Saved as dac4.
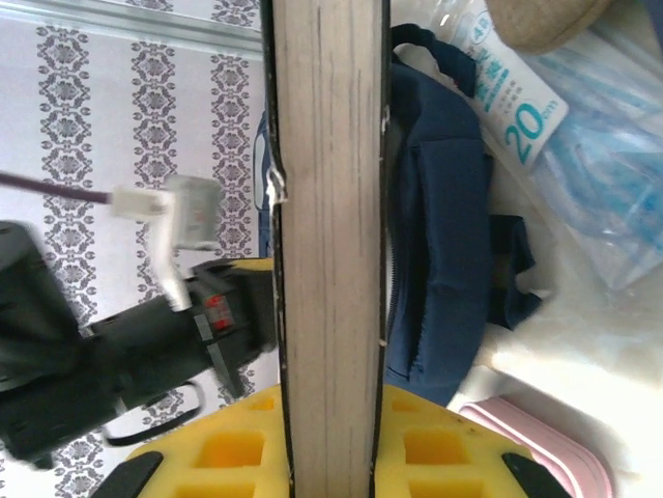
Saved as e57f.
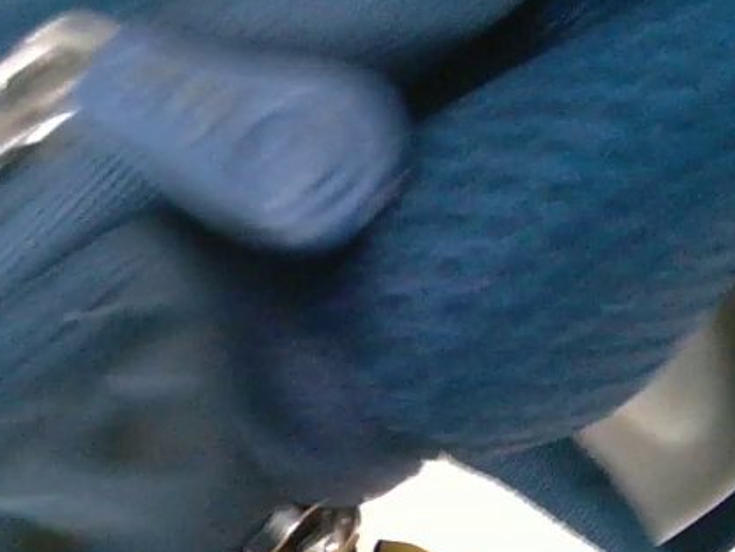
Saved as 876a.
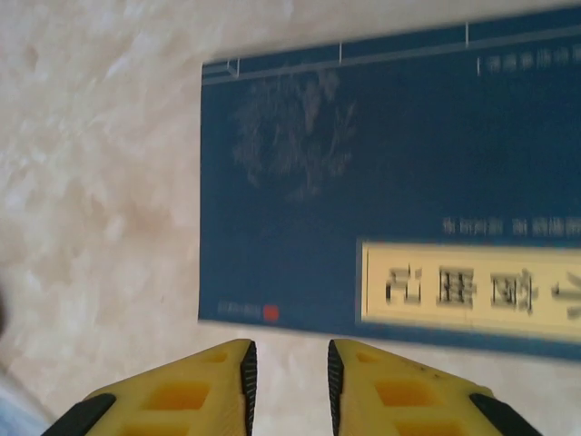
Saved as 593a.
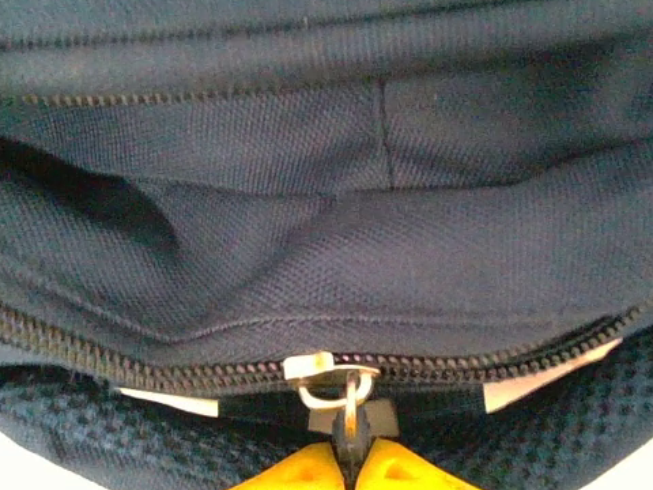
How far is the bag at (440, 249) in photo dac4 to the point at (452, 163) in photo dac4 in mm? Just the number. 52
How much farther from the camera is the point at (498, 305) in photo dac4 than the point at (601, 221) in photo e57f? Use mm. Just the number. 190
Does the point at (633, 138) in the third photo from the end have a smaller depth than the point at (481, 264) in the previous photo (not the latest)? yes
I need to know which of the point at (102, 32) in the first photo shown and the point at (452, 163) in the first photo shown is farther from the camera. point at (102, 32) in the first photo shown
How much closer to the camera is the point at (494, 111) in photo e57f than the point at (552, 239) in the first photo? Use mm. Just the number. 164
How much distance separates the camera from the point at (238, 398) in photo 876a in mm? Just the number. 73
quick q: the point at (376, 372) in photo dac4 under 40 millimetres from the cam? no
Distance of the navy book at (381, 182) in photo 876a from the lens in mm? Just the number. 146
